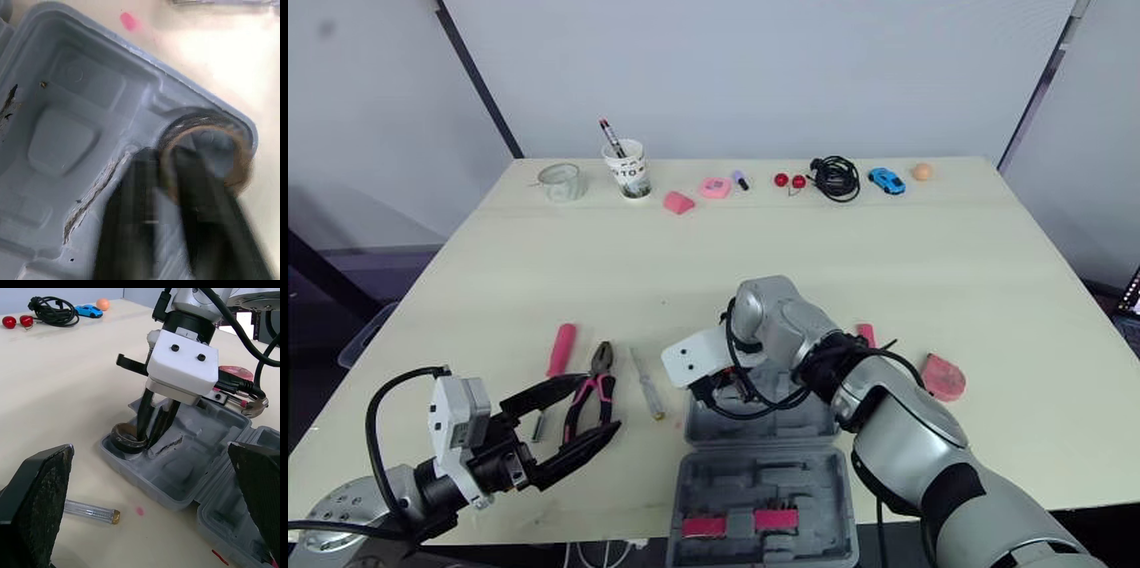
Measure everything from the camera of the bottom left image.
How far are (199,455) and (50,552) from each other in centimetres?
23.1

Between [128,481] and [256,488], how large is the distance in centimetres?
17.7

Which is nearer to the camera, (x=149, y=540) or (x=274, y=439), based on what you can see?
(x=149, y=540)

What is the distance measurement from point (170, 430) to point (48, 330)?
46.6 cm

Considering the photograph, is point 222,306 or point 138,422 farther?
point 138,422

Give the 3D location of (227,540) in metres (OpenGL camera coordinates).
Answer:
(0.071, -0.092, -0.190)

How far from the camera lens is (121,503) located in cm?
22.6

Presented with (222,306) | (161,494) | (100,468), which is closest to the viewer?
(222,306)

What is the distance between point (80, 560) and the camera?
0.595 feet

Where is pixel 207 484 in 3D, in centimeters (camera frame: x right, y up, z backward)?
(6.8, -5.7, -23.5)

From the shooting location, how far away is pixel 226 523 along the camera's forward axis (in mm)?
212

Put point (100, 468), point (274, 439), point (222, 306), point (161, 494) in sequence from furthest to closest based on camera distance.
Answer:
point (274, 439) > point (100, 468) > point (161, 494) > point (222, 306)

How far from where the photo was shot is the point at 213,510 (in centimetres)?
21.5

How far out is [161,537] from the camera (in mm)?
204

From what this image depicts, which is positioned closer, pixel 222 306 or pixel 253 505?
pixel 253 505

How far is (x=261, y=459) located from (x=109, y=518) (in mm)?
165

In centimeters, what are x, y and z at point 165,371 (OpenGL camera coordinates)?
(1.7, 3.6, -15.0)

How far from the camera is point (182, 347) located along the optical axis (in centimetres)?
16.0

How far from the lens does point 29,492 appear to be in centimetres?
6.0

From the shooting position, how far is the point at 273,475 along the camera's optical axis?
2.86 inches

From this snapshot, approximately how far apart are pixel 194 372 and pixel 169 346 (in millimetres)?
27

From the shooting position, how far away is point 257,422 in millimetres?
361
